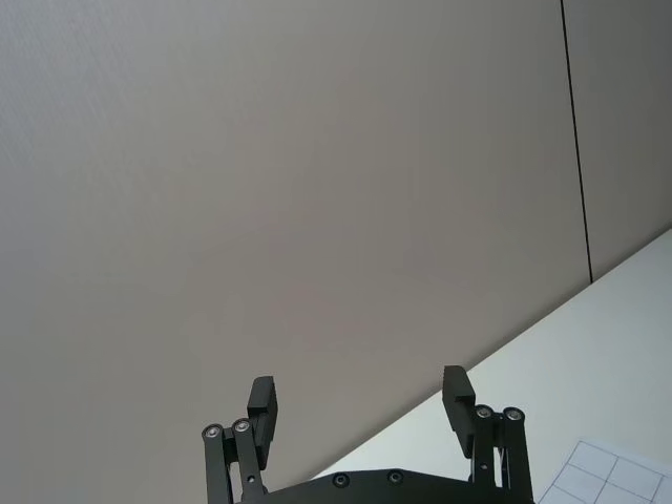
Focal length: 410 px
shallower of the spot at (397,437) and the spot at (67,42)	spot at (67,42)
depth reading for the spot at (648,121) (centimetres)	62.2
the spot at (114,143) depth (from camera) (centimetres)	33.8
nearer the camera, the spot at (39,74) or the spot at (302,180)	spot at (39,74)
distance camera to the spot at (39,360) (centimetres)	33.9
